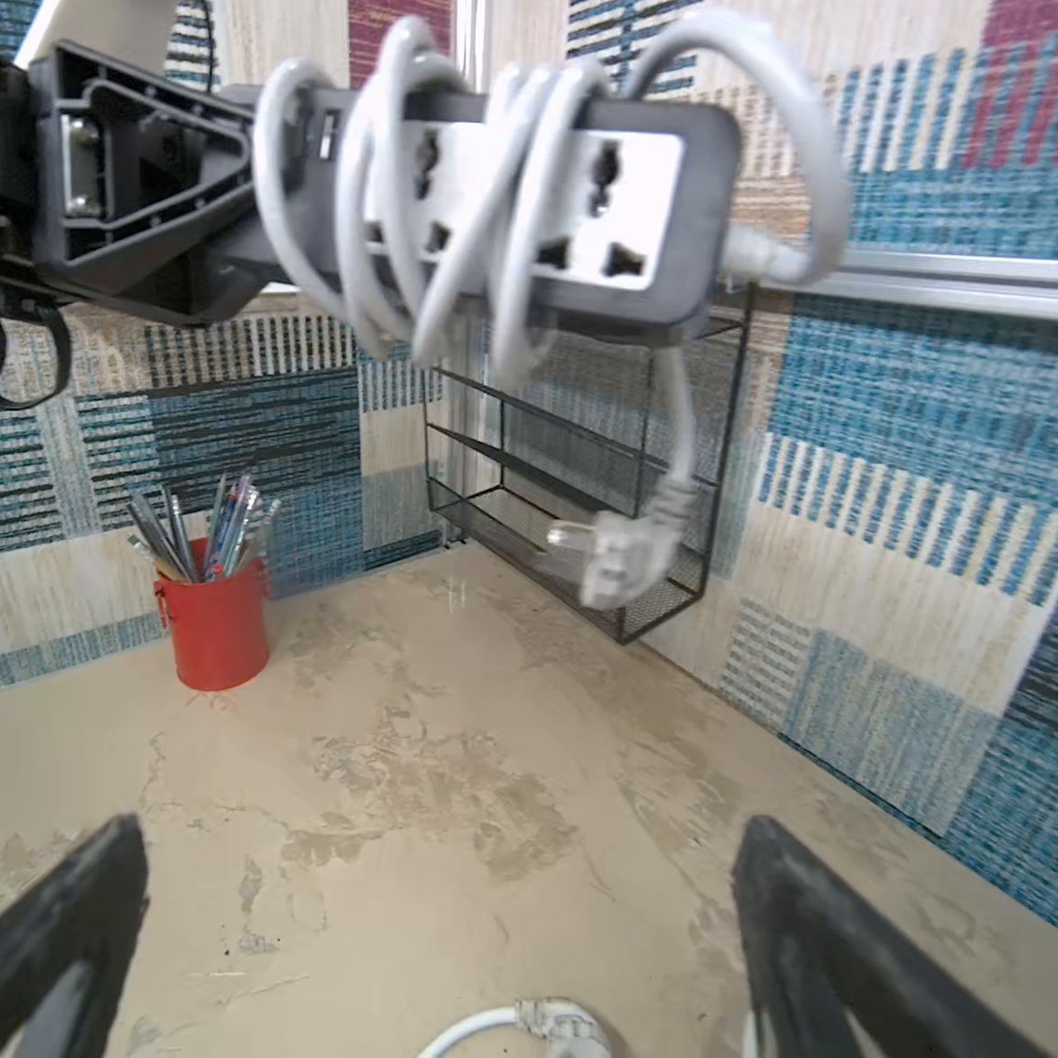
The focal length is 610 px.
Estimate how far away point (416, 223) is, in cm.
17.1
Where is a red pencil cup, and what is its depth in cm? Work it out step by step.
Position in the image: (211, 615)
Endpoints: (209, 582), (229, 688)
Size in the image = √((229 − 209)² + (688 − 582)²) = 108 px
Physical size ≈ 11.0 cm
Depth = focal length × physical size ÷ size in the image = 610 × 11.0 ÷ 108 = 62.1 cm
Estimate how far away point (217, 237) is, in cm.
20.3
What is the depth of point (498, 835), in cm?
46.8
